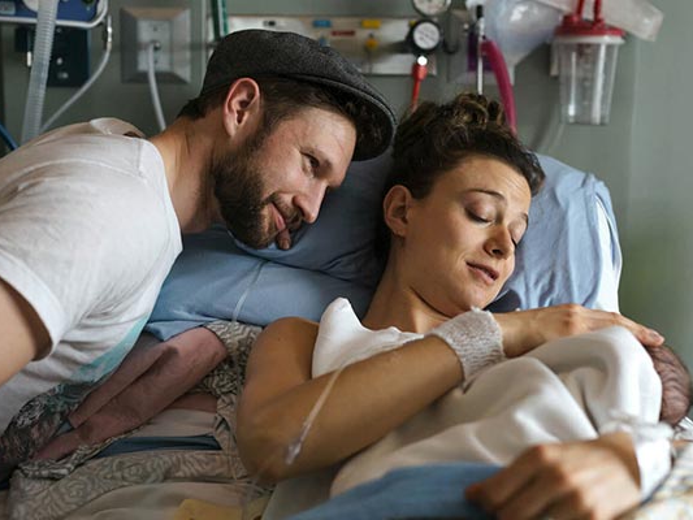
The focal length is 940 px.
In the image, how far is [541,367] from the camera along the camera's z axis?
3.70 feet

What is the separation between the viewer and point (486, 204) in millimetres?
1613

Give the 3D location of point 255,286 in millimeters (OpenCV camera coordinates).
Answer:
(-171, 50, 1759)

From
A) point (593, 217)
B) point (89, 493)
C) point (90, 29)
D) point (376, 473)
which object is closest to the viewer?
point (376, 473)

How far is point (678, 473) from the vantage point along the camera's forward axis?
1041 mm

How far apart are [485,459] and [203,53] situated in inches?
62.4

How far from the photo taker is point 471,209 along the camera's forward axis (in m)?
1.62

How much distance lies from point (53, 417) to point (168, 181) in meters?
0.44

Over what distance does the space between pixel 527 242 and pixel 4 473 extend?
3.41 feet

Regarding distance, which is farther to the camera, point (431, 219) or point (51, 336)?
point (431, 219)

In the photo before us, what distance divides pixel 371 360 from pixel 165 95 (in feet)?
4.39

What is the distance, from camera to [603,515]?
3.12 ft

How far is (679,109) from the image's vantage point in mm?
2585

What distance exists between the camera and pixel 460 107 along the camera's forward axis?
185 centimetres

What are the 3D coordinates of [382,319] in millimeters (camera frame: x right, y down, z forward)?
(64, 105, 1653)

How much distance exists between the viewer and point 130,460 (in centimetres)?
152

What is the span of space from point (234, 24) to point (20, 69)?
21.0 inches

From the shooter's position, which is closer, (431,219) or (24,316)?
(24,316)

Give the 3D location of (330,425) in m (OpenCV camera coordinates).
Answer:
(-0.02, 0.21, 1.17)

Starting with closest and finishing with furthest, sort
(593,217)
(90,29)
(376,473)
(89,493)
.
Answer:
1. (376,473)
2. (89,493)
3. (593,217)
4. (90,29)

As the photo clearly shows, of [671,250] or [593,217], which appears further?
[671,250]

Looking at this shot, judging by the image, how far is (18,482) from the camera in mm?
1519

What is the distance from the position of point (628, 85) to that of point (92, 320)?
5.44 feet
